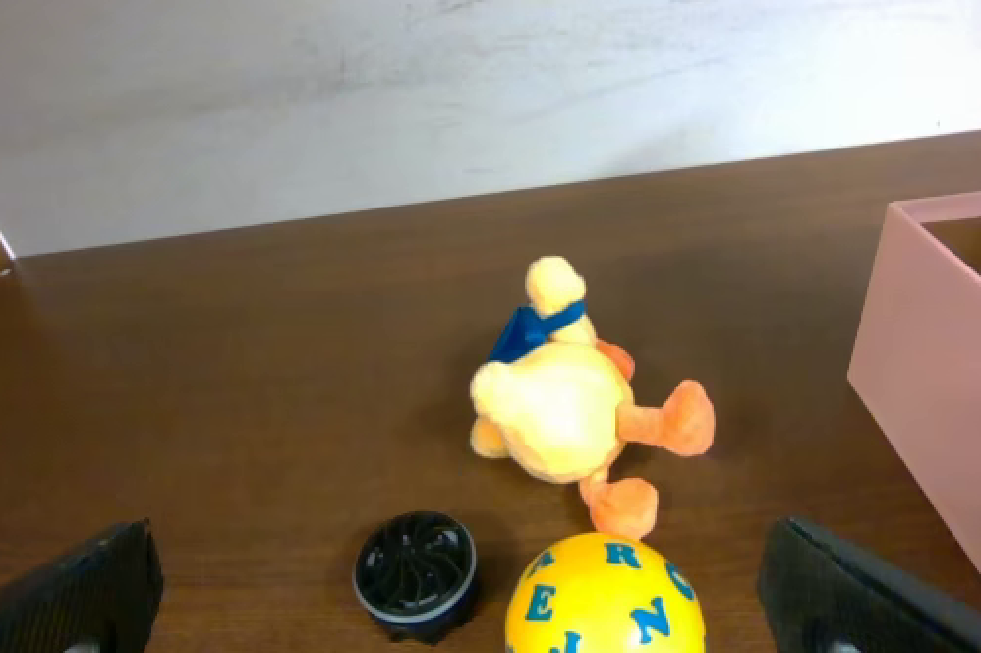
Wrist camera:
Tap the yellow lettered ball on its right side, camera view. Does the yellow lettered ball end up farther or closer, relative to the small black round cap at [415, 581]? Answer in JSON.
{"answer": "closer"}

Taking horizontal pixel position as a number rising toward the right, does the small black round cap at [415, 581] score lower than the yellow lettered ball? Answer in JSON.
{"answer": "yes"}

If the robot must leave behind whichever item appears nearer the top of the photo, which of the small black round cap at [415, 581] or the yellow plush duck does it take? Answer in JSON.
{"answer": "the small black round cap"}

